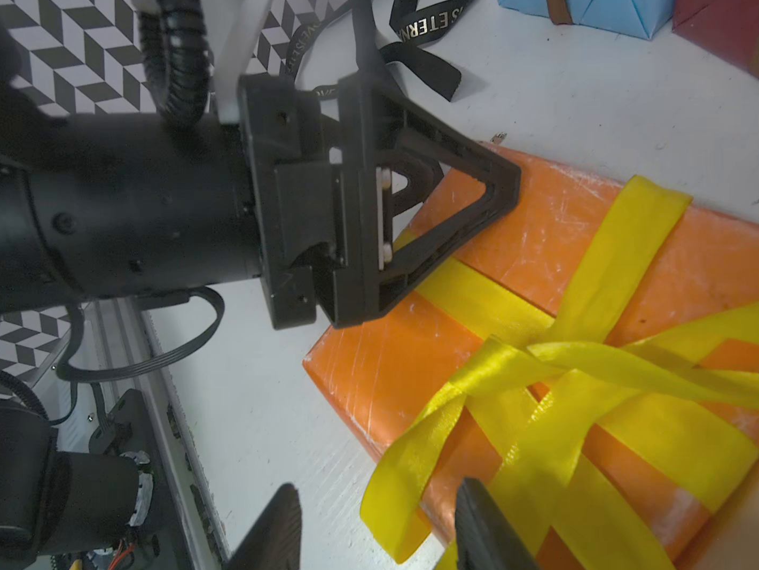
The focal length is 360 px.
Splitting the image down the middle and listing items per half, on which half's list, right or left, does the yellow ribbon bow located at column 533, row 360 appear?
Right.
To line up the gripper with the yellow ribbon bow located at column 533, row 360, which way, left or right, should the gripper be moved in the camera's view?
Right.
